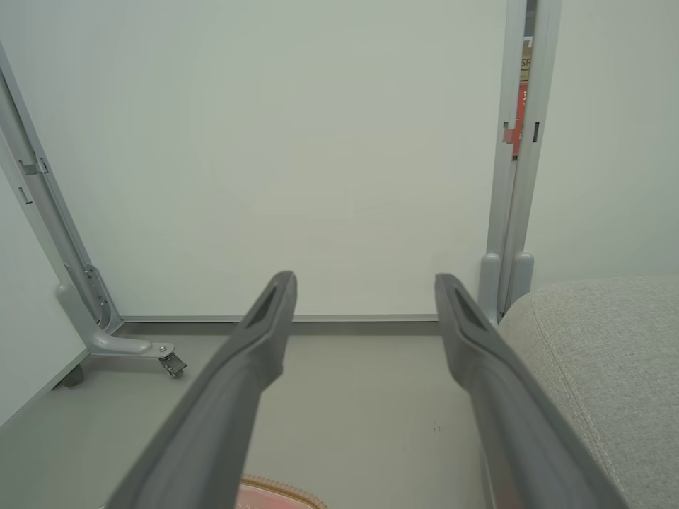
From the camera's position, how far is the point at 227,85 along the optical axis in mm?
650

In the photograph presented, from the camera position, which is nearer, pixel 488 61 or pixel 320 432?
pixel 488 61

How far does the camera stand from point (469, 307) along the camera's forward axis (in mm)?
92

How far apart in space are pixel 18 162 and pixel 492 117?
0.93 meters

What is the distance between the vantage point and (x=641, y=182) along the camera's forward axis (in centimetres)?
61.7

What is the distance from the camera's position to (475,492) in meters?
0.52

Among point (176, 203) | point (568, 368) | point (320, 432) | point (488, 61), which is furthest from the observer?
point (176, 203)

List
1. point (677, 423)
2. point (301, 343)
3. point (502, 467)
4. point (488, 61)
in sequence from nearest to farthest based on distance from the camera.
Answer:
point (502, 467), point (677, 423), point (488, 61), point (301, 343)

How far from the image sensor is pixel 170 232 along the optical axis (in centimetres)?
81.0

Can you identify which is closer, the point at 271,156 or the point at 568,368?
the point at 568,368

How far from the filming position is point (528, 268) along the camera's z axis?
0.72 m

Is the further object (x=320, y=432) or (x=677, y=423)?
(x=320, y=432)

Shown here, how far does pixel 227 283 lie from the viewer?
0.85 meters

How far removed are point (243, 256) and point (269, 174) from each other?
20.8 centimetres

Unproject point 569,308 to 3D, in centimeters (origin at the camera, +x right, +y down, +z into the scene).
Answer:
(25.8, 6.1, 37.7)

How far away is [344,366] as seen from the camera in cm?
79.6

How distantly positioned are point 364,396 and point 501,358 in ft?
2.28

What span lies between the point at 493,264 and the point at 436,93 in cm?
36.3

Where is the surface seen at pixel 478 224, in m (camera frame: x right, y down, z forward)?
(0.287, -0.061, 0.704)

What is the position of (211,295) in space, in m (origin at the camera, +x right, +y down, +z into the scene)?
(-0.320, 0.105, 0.877)

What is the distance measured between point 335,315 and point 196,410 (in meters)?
0.80

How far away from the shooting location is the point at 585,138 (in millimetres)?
603

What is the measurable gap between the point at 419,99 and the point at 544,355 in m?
0.47
